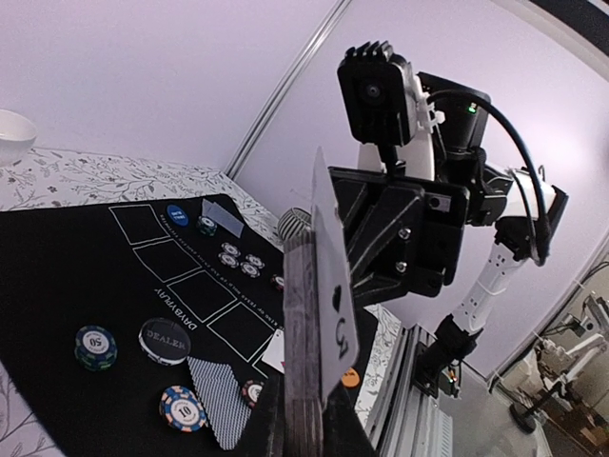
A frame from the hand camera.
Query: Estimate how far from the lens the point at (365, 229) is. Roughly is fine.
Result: 0.15 metres
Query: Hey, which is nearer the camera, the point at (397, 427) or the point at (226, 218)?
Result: the point at (397, 427)
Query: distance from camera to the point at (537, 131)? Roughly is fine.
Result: 0.68 metres
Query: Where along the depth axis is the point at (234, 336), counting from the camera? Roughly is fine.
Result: 0.40 metres
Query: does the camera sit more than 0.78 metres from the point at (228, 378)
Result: no
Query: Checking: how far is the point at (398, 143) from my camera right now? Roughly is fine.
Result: 0.17 metres
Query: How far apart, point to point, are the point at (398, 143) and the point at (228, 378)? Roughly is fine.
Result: 0.30 metres
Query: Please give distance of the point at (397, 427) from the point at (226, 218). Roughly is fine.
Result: 0.52 metres
